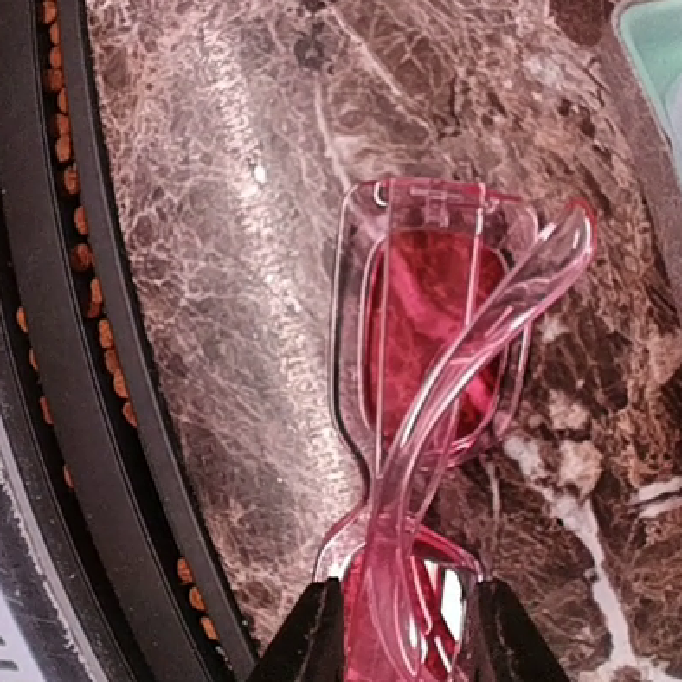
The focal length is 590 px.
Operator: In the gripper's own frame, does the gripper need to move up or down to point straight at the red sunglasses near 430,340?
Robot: Up.
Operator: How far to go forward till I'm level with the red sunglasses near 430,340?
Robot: 2.2 inches forward.
